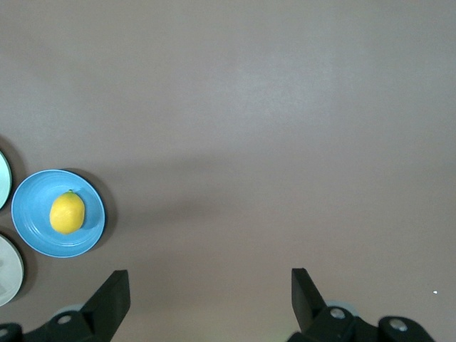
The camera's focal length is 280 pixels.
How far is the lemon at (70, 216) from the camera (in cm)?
56.0
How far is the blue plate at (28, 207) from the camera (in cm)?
57.5
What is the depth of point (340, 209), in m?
0.615
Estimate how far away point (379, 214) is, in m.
0.618
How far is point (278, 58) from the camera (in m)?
0.560
